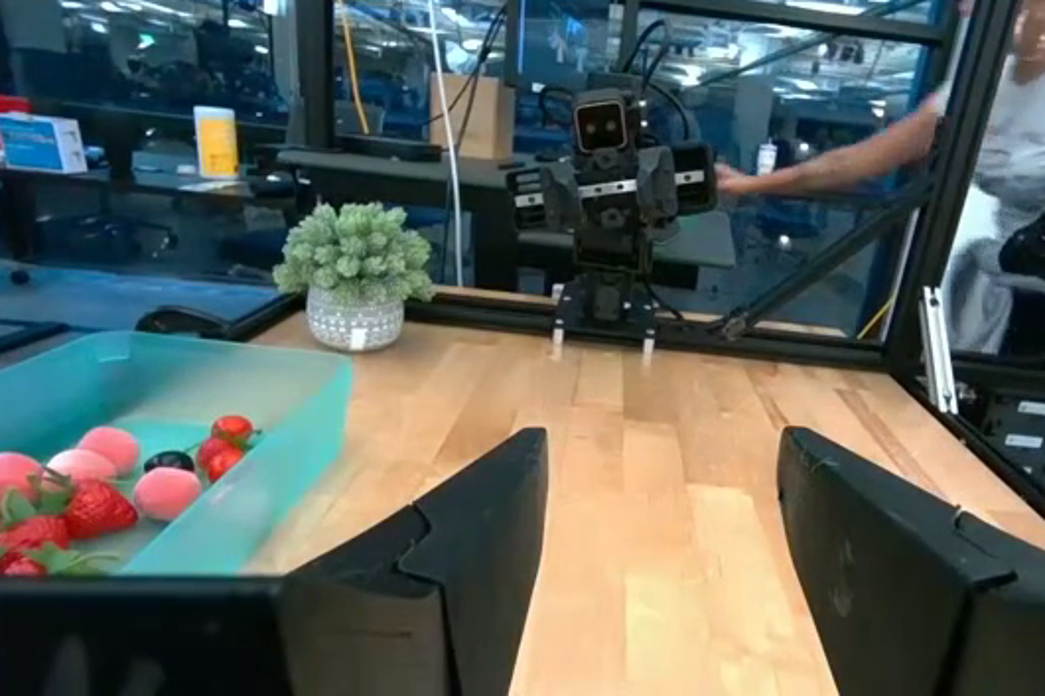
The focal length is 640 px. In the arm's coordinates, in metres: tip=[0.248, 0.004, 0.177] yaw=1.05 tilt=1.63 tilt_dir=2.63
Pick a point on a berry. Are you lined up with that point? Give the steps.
Berry: pixel (101, 511)
Where the gripper would land if lowered vertically: below the picture
Offset right in the picture ~ -0.267 m
Offset up in the picture ~ 0.203 m
Picture right, in the arm's axes = (cos(yaw), sin(yaw)) = (cos(1.05), sin(1.05)) = (0.498, 0.867)
Picture up, in the arm's axes = (-sin(yaw), cos(yaw)) = (-0.867, 0.498)
Move = offset right * picture right + offset up * picture up = -0.267 * (0.498, 0.867) + 0.203 * (-0.867, 0.498) = (-0.309, -0.130) m
Target = tip + move = (0.248, 0.004) + (-0.309, -0.130) = (-0.061, -0.126) m
Distance to move = sqrt((-0.309)**2 + (-0.130)**2) = 0.335 m
Lined up (within 0.02 m)? 0.335 >= 0.02, so no
